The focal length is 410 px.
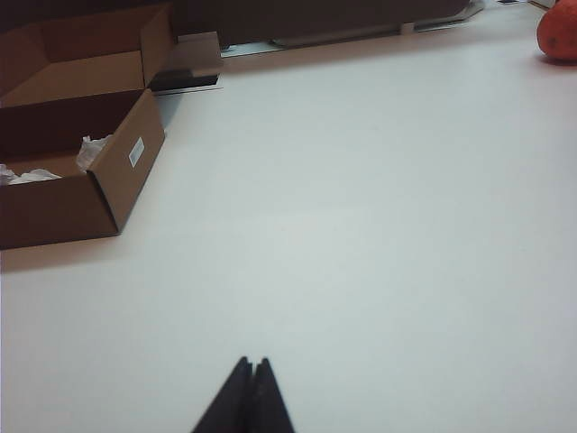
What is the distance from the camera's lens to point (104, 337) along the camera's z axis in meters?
0.263

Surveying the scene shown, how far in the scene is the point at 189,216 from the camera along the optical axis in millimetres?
358

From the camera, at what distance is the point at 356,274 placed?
0.920ft

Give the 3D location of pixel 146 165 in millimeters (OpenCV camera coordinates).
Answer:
(-151, -51, 422)

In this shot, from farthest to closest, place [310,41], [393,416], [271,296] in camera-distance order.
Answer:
[310,41] > [271,296] > [393,416]

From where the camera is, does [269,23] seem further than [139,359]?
Yes

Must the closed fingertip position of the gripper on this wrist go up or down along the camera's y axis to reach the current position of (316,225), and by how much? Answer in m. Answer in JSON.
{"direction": "up", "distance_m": 0.029}

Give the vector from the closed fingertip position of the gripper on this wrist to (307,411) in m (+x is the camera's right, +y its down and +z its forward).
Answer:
(0.016, 0.063, 0.114)

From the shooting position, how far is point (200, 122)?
1.698ft

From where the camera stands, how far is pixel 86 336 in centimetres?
26.5

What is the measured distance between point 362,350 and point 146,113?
0.339 m

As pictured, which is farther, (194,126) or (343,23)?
(343,23)

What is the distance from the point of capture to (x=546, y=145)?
0.380 meters

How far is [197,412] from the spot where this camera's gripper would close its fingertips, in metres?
0.143

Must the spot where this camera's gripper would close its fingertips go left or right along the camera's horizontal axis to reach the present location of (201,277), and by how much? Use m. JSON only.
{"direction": "left", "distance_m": 0.058}

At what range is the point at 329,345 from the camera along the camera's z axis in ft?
0.783

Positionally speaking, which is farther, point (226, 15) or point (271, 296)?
point (226, 15)

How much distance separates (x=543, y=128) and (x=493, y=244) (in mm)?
190

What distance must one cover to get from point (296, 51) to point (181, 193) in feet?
1.390

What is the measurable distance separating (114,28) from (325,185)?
438 millimetres

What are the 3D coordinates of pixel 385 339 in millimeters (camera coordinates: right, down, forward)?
(53, 72, 238)

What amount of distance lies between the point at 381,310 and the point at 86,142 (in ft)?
1.052

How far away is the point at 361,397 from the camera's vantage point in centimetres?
21.2

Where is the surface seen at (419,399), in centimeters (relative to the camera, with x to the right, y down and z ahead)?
(6.4, 9.3, 20.8)

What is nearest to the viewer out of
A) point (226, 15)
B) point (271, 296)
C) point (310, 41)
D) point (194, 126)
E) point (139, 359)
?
point (139, 359)

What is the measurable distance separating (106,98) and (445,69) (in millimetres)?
433

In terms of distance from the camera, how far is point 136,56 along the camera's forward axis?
1.891ft
